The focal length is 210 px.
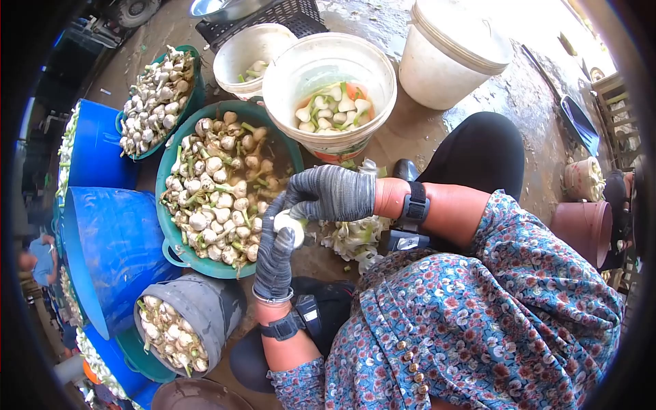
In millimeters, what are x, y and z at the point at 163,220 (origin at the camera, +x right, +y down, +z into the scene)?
(-573, 41, 557)

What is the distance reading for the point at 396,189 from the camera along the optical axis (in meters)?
0.262

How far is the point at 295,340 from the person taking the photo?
294 mm

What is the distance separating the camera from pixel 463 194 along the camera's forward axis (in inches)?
9.78

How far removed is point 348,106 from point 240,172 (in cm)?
37.7

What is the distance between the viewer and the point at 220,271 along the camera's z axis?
1.781ft

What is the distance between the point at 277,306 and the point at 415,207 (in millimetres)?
240

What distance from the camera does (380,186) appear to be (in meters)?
0.266

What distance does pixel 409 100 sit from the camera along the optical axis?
2.126 ft

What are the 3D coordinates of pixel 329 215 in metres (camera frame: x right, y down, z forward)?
(0.000, 0.008, 0.272)

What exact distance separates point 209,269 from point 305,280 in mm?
318

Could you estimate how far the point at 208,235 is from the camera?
21.24 inches

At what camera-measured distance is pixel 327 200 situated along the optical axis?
26.5 cm

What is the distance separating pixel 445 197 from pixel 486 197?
73 mm

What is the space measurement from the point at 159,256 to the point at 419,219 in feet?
2.802

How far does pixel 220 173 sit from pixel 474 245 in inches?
24.98

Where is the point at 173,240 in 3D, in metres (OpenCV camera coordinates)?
(-0.526, 0.107, 0.560)

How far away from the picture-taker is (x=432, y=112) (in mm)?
650
